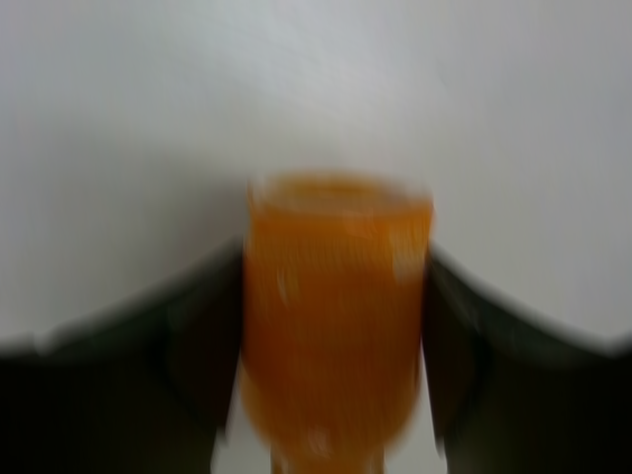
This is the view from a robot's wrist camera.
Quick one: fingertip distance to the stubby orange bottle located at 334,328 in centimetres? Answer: My estimate: 4.2 cm.
